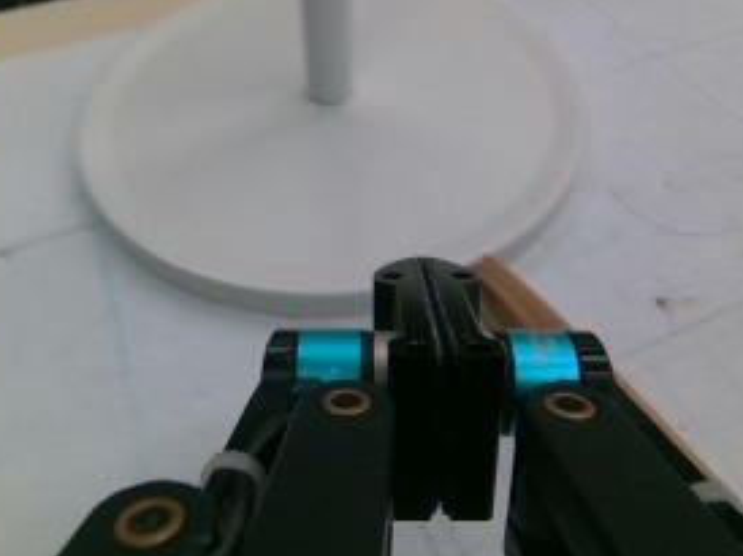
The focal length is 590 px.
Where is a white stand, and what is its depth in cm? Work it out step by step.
Location: (269, 191)
Opposite edges: (82, 145), (578, 145)
Size in pixels = 578 − 82 = 496 px
True size ≈ 19.3 cm
Distance from the camera = focal length × true size / size in pixels = 590 × 19.3 / 496 = 23.0 cm
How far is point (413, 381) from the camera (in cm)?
7.8
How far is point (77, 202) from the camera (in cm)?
22.8
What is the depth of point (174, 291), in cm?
20.1
